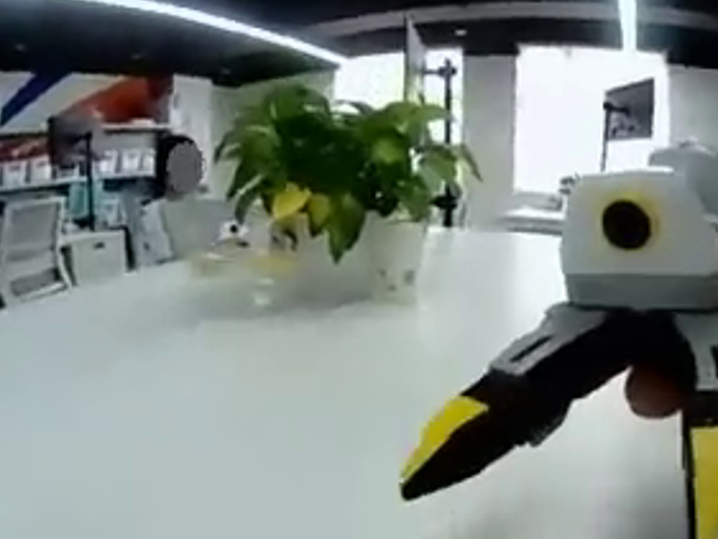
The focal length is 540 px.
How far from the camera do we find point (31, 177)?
5049 millimetres

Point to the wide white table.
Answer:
(8, 484)

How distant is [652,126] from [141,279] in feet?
8.62

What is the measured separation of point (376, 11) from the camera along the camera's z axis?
5.25m

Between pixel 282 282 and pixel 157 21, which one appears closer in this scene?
pixel 282 282

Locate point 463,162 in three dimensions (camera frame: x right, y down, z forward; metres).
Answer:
(0.150, -0.162, 0.780)

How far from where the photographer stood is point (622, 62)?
16.090ft

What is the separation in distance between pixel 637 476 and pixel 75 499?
0.35 metres

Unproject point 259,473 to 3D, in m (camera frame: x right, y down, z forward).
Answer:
(-0.064, 0.122, 0.309)

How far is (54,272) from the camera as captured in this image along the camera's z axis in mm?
2816

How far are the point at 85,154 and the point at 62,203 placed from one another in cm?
149.7

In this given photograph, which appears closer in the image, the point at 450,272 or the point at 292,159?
the point at 292,159

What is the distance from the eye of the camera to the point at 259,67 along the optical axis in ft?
22.29

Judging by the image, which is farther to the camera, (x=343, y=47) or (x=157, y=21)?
(x=343, y=47)

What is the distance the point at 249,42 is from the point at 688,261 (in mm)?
6642

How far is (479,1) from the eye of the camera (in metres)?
4.79

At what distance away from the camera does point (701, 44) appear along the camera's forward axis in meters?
4.41

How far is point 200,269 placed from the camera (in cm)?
82.8
